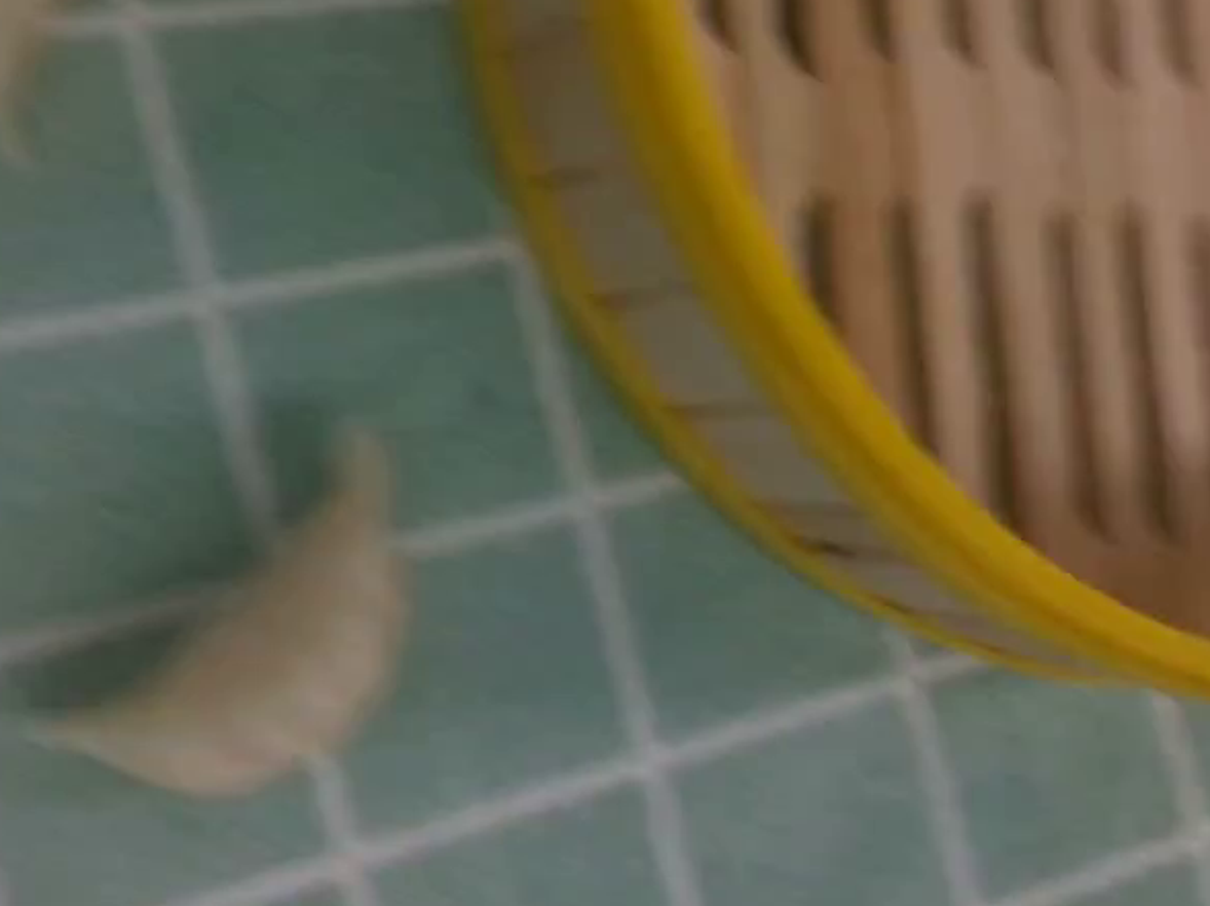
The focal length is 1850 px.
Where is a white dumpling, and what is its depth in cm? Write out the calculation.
Pixel: (268, 691)
Endpoints: (224, 605), (351, 734)
Apparent size = √((351 - 224)² + (734 - 605)²) = 181 px
True size ≈ 2.6 cm
Depth = focal length · true size / apparent size = 1850 · 2.6 / 181 = 26.6 cm
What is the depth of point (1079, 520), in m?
0.29
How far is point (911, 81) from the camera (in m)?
0.29
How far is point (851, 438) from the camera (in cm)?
24.2
